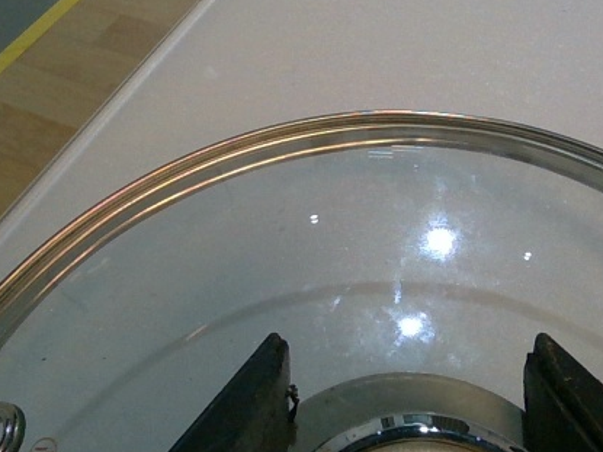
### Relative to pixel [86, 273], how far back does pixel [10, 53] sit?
131.6 centimeters behind.

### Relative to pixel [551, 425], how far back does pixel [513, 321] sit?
7.8 centimeters behind.

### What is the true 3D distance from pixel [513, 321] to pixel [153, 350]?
10.1 centimeters or so.

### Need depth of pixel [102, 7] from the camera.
The camera is 153.5 centimeters from pixel [102, 7].

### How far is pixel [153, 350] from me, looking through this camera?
I'd say 16.2 centimeters.

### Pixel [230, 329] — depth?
The depth is 16.5 centimeters.

